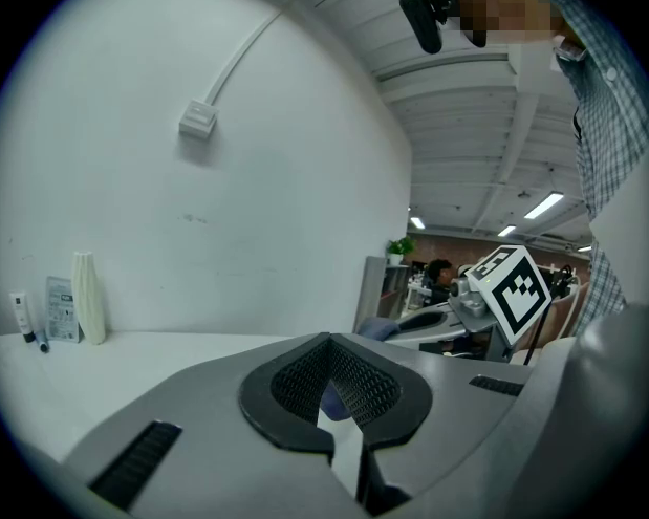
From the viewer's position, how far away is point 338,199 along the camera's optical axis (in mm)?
771

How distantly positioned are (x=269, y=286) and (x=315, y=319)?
0.335 m

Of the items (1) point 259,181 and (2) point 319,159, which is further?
(2) point 319,159

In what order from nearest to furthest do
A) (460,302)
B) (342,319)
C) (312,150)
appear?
(460,302), (312,150), (342,319)

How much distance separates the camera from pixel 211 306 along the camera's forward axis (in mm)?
415

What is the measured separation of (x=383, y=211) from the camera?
120.4 cm

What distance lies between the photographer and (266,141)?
450 mm

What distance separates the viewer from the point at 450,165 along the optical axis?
72.91 inches

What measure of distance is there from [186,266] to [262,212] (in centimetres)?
28.8

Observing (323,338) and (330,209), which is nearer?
(323,338)

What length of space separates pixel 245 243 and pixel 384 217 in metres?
1.111

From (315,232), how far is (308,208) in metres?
0.110

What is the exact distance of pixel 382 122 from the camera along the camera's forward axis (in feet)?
3.411

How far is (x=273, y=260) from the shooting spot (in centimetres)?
56.0

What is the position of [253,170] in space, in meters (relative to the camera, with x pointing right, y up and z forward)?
(-0.230, 0.287, 0.445)

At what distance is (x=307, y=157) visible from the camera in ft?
1.934

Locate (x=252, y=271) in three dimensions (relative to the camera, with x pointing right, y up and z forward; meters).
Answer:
(-0.243, -0.039, 0.506)

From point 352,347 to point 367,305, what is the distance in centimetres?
104.8

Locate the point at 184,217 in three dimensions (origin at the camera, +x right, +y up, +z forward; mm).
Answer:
(-371, 109, 330)

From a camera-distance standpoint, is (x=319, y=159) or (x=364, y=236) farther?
(x=364, y=236)

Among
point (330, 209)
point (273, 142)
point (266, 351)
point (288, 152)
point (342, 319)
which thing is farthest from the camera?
point (342, 319)

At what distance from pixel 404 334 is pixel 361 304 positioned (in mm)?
986

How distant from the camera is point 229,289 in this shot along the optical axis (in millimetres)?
454
